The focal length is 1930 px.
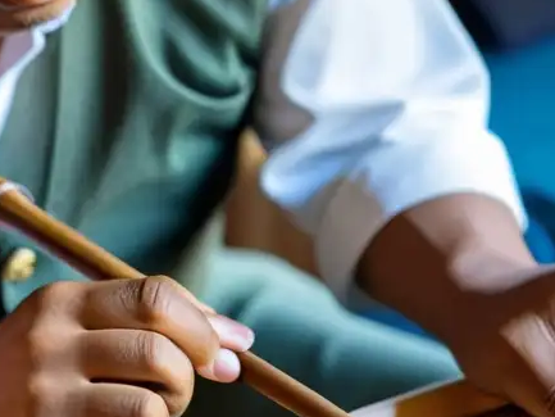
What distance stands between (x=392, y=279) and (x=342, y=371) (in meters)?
0.11

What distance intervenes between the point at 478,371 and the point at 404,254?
0.22m

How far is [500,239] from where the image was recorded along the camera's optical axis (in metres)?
1.48

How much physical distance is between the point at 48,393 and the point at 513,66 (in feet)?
4.82

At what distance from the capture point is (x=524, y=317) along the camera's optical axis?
130 cm

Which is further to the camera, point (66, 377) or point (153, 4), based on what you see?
point (153, 4)

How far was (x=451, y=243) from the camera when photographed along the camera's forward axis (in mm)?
1465

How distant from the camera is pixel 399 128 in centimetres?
158

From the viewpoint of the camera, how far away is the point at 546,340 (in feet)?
4.20

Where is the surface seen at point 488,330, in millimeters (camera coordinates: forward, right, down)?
(1314, 145, 83)

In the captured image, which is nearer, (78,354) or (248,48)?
(78,354)

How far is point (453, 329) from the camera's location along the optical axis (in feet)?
4.53

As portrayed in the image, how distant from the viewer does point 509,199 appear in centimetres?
156

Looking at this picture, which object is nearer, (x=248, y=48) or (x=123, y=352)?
(x=123, y=352)

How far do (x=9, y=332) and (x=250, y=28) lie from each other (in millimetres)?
471

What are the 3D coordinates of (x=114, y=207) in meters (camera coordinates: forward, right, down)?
(1.57, -0.13, 0.00)

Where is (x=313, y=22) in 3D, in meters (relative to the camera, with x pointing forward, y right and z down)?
(1.58, 0.03, -0.15)

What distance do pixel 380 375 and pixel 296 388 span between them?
1.32ft

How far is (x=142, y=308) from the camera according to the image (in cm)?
116

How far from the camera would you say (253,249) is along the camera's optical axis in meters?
2.56

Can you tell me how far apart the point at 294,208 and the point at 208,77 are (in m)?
0.15
